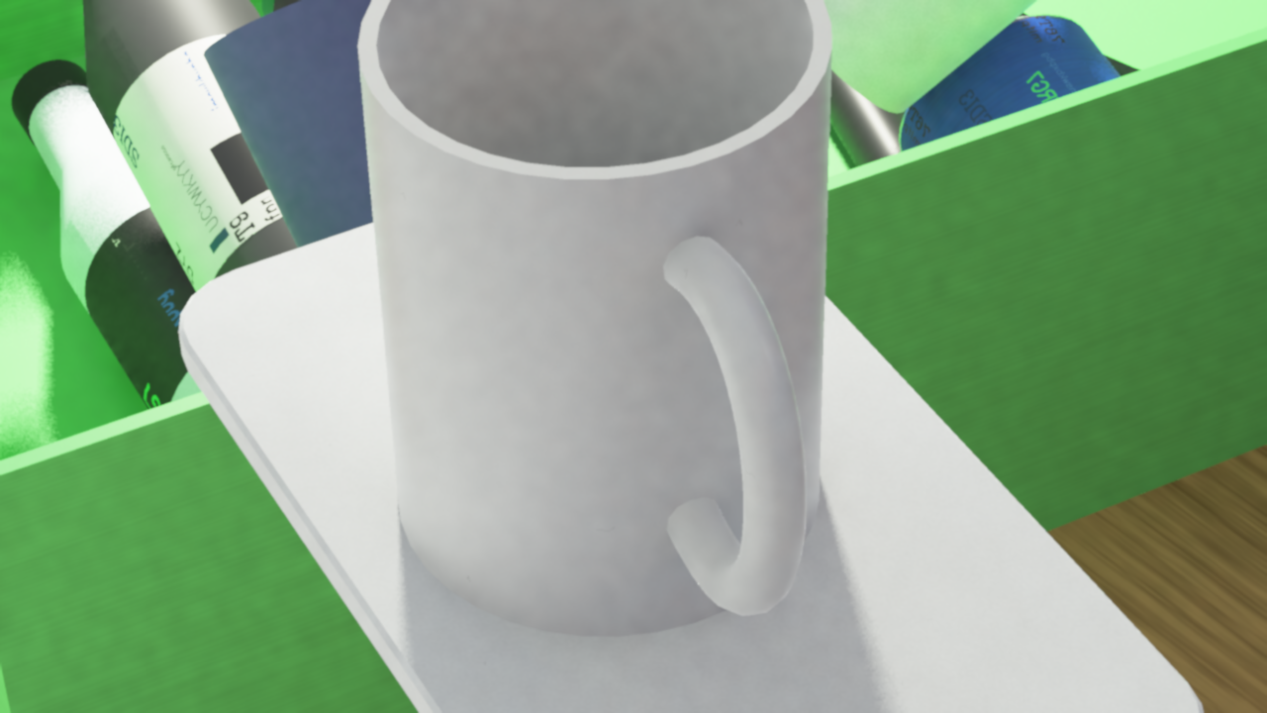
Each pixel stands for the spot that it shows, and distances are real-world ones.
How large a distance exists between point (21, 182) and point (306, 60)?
0.323 metres

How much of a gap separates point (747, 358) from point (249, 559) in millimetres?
394

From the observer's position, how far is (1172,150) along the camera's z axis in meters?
0.949

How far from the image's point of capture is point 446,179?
20.01 inches

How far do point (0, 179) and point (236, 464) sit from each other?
36.7 cm

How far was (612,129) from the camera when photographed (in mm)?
585

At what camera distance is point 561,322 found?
51.8 cm

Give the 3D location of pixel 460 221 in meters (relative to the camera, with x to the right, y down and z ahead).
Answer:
(-0.028, -0.022, 0.512)

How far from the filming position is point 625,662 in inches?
22.03

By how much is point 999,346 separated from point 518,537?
17.01 inches

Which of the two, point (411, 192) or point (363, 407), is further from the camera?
point (363, 407)

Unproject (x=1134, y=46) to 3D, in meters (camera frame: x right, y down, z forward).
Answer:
(0.191, -0.118, 1.226)

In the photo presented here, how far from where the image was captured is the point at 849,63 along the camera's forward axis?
1.007 m

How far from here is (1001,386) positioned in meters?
0.975

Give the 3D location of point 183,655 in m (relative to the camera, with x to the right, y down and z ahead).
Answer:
(-0.122, 0.081, 0.875)

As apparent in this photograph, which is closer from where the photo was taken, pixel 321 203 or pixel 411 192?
pixel 411 192

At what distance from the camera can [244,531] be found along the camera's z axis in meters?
0.859

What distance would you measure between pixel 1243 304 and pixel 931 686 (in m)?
0.481

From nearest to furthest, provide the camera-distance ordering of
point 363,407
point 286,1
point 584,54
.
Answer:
point 584,54 → point 363,407 → point 286,1

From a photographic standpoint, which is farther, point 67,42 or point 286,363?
point 67,42

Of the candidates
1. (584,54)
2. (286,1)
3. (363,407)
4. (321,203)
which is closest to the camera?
(584,54)

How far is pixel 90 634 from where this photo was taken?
0.854 meters

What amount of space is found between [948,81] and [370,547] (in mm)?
507
